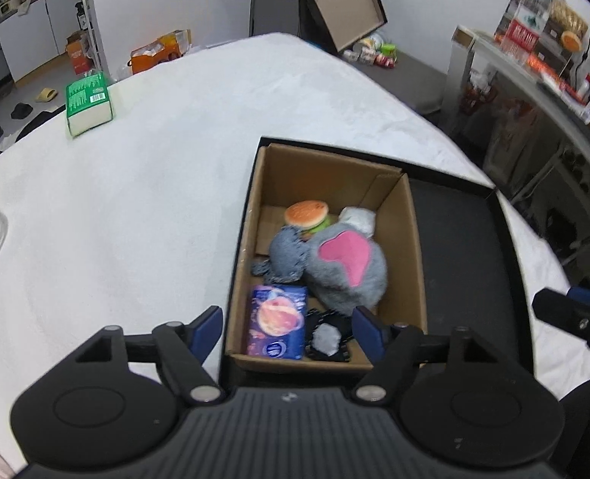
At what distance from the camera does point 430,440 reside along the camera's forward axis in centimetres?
4.0

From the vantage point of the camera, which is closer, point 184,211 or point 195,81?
point 184,211

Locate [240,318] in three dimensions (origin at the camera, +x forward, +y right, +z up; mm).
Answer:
(197, -39, -57)

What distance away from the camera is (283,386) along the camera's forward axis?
0.235 metres

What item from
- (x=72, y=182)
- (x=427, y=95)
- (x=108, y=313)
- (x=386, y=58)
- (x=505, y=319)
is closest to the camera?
(x=108, y=313)

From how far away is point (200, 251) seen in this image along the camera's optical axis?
292 millimetres

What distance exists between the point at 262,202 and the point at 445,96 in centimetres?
54.3

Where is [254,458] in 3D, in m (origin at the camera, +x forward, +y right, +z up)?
(0.038, -0.007, -0.038)

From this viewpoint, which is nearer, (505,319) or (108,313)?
(108,313)

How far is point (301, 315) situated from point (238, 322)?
65mm

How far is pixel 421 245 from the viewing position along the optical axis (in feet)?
1.086

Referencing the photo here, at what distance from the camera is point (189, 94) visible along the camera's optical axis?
44.3cm

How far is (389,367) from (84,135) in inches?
21.87

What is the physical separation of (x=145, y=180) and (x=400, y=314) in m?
0.341

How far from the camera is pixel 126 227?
0.297 metres

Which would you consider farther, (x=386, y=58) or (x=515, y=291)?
(x=386, y=58)

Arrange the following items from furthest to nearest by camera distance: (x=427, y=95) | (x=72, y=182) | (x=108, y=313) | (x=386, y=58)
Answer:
(x=386, y=58) > (x=427, y=95) > (x=72, y=182) > (x=108, y=313)

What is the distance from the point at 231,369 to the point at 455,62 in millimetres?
616

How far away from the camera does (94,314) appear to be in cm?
23.9

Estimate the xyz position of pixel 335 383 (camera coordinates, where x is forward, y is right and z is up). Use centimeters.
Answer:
(23.7, 3.8, -13.3)

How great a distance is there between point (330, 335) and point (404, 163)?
257 millimetres

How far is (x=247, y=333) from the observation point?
8.96 inches

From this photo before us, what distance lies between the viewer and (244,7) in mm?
1163
